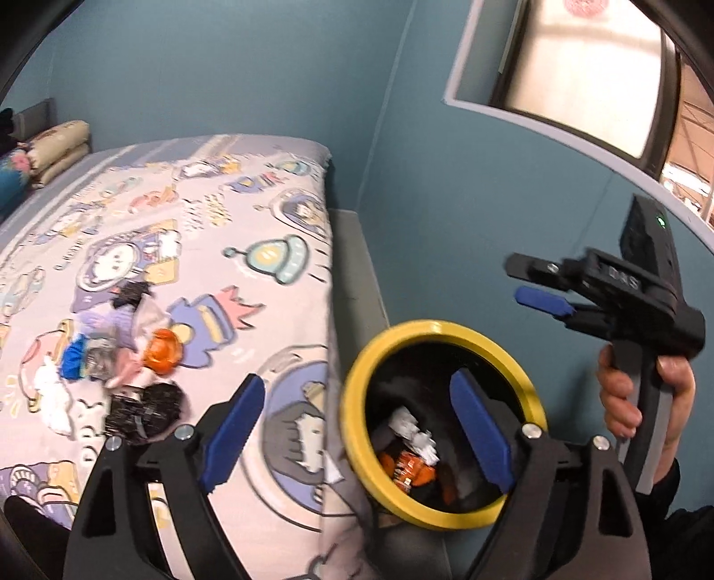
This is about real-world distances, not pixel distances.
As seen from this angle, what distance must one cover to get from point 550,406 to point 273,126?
69.81 inches

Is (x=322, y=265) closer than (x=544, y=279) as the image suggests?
No

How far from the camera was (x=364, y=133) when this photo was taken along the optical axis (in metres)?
1.448

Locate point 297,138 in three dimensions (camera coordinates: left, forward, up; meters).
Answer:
(0.351, 1.372, 0.969)

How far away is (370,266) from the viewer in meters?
1.393

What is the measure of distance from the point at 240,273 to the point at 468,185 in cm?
58.1

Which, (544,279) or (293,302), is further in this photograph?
(293,302)

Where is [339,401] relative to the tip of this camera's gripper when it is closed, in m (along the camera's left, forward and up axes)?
(0.023, 0.217, -0.095)

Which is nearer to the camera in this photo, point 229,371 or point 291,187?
point 229,371

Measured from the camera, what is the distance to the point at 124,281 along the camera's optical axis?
1.234ft

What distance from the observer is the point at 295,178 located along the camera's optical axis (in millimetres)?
827

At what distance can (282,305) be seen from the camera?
1.390 ft

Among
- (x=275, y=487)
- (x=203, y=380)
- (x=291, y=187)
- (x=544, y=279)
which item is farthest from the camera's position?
(x=291, y=187)

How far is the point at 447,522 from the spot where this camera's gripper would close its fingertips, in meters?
0.190

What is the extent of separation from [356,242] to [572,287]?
1429 millimetres

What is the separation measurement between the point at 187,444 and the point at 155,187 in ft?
3.079

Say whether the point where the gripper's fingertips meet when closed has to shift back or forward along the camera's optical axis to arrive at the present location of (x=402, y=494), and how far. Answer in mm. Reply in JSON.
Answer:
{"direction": "forward", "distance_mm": 69}

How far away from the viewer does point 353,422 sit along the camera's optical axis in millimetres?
243

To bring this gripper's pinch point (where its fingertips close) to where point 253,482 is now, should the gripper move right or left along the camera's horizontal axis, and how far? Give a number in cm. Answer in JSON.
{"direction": "left", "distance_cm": 10.8}

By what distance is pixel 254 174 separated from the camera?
0.792 meters

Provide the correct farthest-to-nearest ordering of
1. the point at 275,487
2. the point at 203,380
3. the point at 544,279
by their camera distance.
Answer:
the point at 203,380 > the point at 275,487 > the point at 544,279

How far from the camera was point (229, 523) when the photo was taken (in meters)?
0.185

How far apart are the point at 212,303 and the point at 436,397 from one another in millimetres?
405

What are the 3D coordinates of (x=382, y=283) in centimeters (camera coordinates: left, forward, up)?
(-11.3, 122.9, 8.9)

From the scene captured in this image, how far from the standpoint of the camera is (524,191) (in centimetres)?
43.7

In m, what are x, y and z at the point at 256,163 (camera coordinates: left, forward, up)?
(0.370, 0.867, 0.512)

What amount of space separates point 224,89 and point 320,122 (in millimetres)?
643
